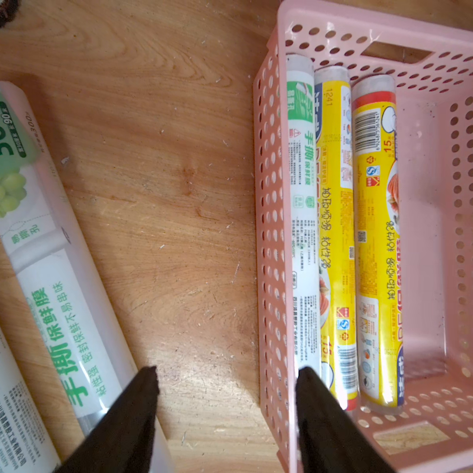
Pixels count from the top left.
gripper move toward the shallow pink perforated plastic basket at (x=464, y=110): right by 0.269 metres, up by 0.066 metres, forward by 0.254 metres
